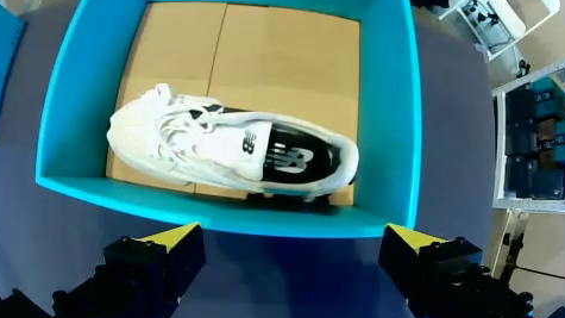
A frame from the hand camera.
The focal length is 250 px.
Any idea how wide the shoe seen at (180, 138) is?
About 7.1cm.
